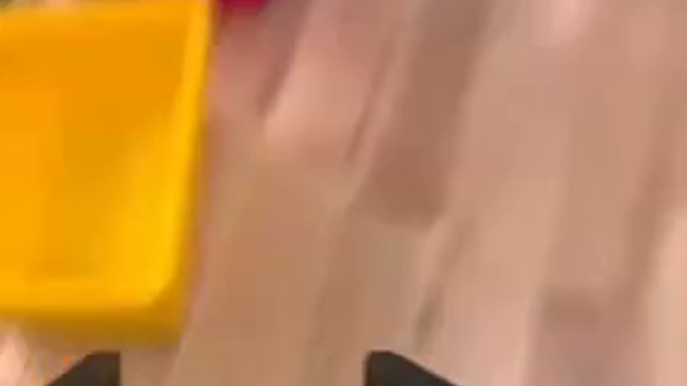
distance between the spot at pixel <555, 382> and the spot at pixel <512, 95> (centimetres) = 15
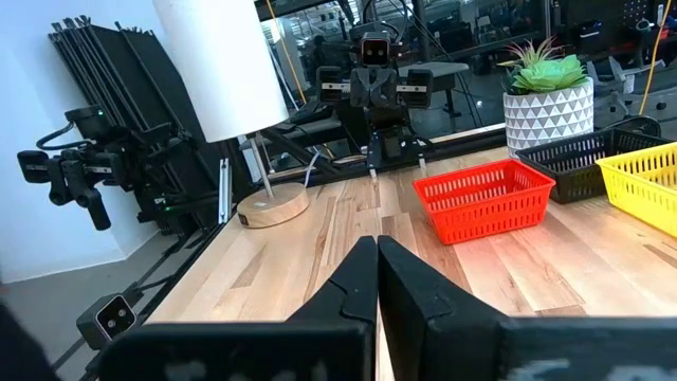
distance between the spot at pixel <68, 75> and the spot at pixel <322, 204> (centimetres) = 305
